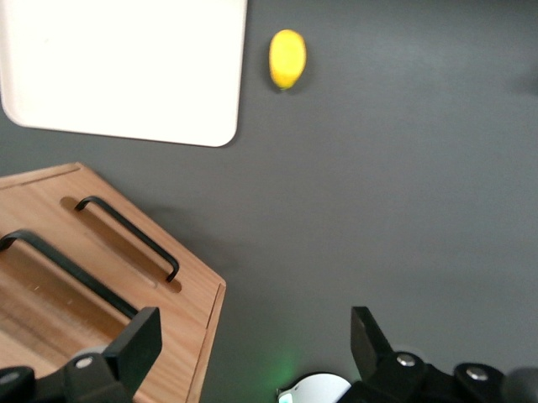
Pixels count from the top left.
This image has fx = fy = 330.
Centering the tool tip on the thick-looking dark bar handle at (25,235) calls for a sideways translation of 23.0 centimetres left.
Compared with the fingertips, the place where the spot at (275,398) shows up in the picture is lower.
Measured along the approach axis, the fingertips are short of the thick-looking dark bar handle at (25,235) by 15.5 centimetres.
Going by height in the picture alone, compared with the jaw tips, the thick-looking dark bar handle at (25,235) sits higher.
